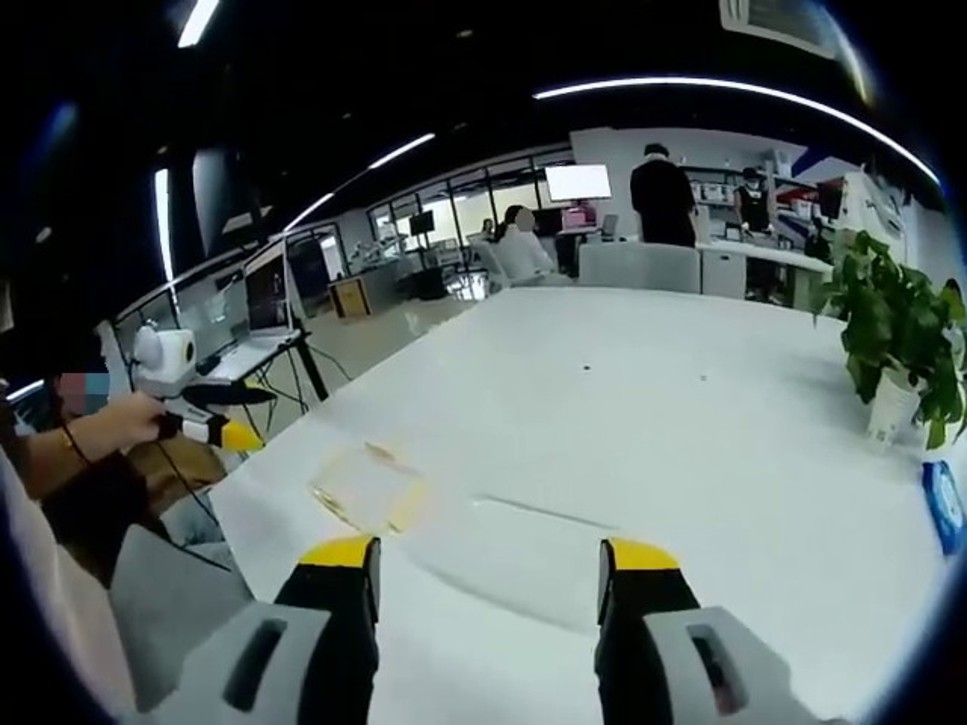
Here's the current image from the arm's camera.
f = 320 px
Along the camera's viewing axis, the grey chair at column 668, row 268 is 0.893 m out.
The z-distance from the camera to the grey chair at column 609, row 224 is 3.822 m.
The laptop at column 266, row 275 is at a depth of 0.639 m.
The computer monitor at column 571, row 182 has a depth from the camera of 2.441 m.
